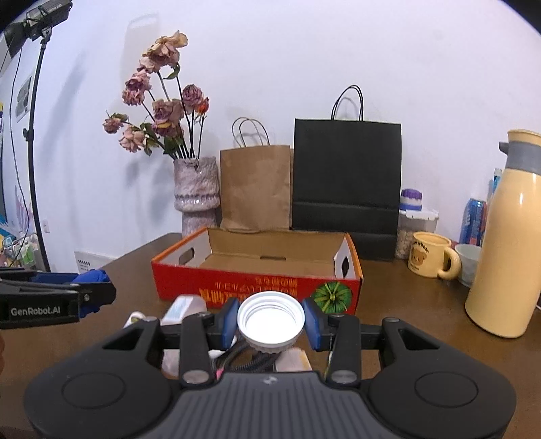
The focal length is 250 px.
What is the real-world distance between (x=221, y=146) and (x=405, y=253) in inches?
23.41

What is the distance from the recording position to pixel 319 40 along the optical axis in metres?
0.53

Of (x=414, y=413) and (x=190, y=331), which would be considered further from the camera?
(x=190, y=331)

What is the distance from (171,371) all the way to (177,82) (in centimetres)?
83.0

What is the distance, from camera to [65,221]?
104.0 cm

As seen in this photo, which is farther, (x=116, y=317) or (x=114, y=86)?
(x=114, y=86)

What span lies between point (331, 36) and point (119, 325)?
2.766 ft

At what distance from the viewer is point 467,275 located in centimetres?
40.0

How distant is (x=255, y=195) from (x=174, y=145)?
270 millimetres

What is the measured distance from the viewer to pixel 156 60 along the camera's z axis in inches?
14.95

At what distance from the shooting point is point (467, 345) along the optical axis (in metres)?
0.26

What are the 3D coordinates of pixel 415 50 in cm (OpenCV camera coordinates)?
(40.8, -55.0, 46.3)

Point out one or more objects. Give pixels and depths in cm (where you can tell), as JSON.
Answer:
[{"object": "cream thermos", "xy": [504, 249]}, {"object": "yellow mug", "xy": [431, 255], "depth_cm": 45.2}, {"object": "red box", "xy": [257, 287]}, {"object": "white threaded cap", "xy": [269, 319], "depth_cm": 13.0}]

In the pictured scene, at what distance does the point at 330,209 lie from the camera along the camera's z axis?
0.57 meters

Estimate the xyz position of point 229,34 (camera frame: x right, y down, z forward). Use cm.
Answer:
(-13.2, -65.9, 57.8)

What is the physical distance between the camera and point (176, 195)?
0.65m

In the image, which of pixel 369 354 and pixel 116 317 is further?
pixel 116 317

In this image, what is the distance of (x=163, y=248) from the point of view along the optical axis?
0.66 meters
